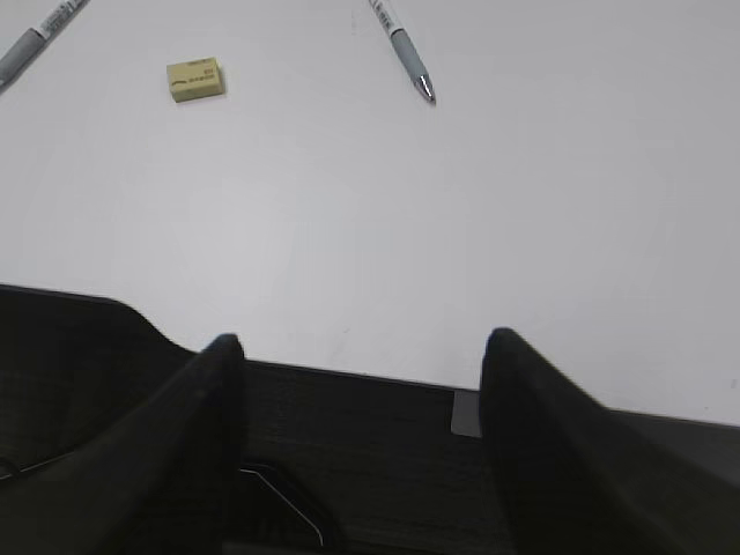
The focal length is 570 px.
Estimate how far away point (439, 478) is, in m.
1.01
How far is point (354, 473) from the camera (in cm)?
100.8
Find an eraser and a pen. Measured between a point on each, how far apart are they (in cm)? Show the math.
Eraser: at (193, 80), depth ≈ 36.2 cm
Pen: at (389, 20), depth ≈ 38.3 cm
Difference in the image plane ≈ 13.3 cm
Depth difference = 38.3 - 36.2 = 2.1 cm
Total distance = sqrt(difference in the image plane^2 + depth difference^2) = sqrt(13.3^2 + 2.1^2) = 13.5 cm
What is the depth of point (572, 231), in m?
0.34
